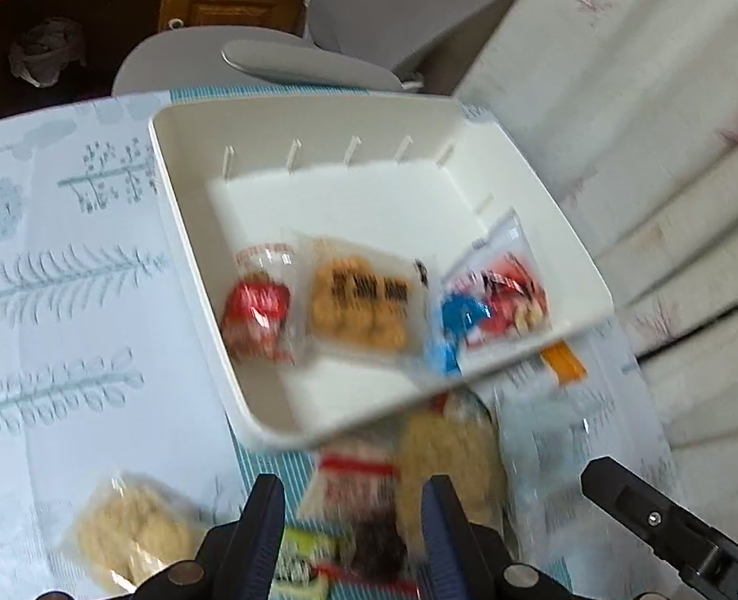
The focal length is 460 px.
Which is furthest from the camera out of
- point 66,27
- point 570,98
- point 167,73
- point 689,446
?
point 66,27

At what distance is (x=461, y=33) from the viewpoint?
606 mm

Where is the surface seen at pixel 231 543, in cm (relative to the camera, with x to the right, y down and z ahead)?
(-2.7, 4.8, 7.9)

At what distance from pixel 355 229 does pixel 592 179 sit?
321 mm

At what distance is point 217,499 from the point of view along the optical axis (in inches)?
9.85

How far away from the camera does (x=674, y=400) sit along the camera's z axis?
436mm

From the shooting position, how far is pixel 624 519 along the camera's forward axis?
0.14 m

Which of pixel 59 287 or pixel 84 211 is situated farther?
pixel 84 211

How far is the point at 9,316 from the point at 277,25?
3.442ft

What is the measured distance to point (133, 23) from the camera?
1.14 metres

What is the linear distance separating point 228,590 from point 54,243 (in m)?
0.33

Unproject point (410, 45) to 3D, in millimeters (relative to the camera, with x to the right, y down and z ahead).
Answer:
(65, -387, 616)

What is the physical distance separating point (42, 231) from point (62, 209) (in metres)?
0.03

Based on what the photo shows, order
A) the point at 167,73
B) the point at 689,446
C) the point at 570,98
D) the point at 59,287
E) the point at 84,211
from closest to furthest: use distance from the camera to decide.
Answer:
1. the point at 59,287
2. the point at 84,211
3. the point at 689,446
4. the point at 570,98
5. the point at 167,73

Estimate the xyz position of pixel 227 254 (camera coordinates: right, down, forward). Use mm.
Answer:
(-107, -37, 337)

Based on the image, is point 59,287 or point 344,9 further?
point 344,9

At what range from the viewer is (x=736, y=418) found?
14.76 inches

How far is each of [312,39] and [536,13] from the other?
1.951ft

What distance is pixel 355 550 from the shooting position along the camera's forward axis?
0.24 meters

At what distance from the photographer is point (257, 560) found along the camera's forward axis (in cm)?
7.8

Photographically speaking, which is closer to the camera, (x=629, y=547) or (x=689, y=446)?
(x=629, y=547)

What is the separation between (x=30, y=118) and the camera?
0.34 metres

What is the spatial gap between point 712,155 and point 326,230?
15.61 inches
